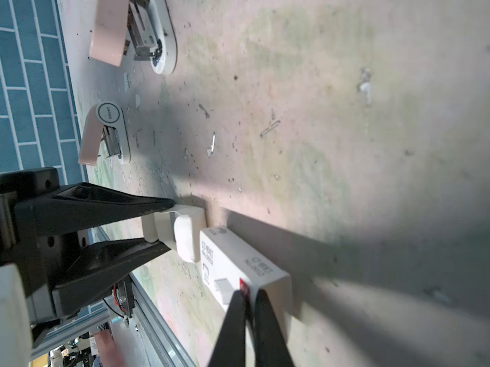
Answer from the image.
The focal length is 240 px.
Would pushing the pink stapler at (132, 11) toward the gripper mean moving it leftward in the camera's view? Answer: no
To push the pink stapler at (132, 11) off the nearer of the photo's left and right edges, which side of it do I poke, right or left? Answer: right
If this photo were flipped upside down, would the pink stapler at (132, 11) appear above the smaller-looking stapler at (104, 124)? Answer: no
